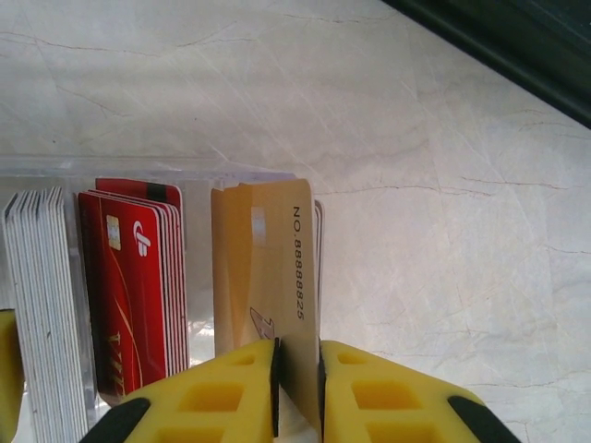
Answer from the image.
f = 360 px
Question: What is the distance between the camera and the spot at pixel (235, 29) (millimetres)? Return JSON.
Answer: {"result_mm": 150}

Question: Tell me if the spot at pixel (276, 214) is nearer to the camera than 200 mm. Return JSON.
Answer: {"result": true}

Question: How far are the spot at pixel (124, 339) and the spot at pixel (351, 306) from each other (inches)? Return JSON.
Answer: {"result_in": 4.2}

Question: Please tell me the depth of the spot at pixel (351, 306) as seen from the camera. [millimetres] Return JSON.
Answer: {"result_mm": 185}

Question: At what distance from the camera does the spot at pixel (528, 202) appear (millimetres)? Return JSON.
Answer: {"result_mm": 190}

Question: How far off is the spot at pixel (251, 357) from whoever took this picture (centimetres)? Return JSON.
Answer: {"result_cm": 7.9}

